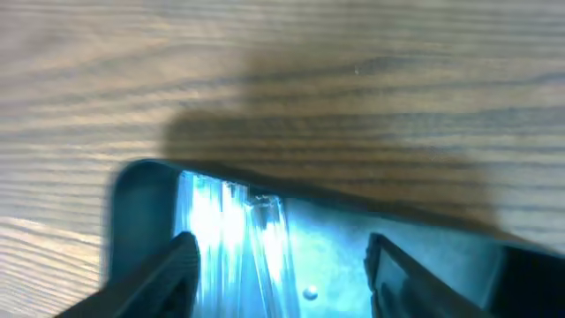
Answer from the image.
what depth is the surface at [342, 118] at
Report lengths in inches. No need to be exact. 6 inches.
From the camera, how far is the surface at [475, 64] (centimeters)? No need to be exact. 13 centimeters.
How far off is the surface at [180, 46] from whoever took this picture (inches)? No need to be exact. 6 inches.
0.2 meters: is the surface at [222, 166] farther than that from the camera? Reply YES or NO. NO.
